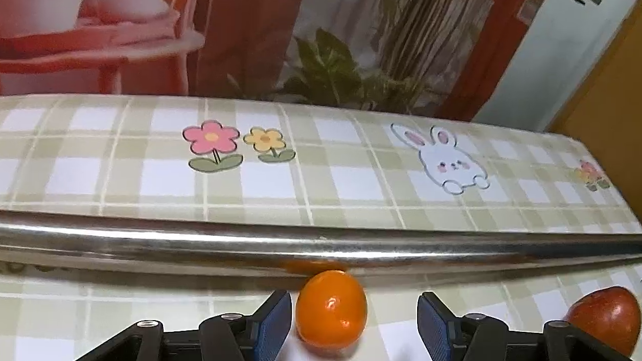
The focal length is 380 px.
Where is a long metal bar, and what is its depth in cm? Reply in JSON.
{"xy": [41, 238], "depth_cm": 14.1}
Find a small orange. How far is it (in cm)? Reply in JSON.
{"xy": [330, 307], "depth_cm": 17.2}
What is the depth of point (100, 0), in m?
0.314
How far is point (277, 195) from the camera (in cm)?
24.4
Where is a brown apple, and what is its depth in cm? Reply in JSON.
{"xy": [609, 314], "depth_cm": 19.9}
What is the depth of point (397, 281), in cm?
23.0
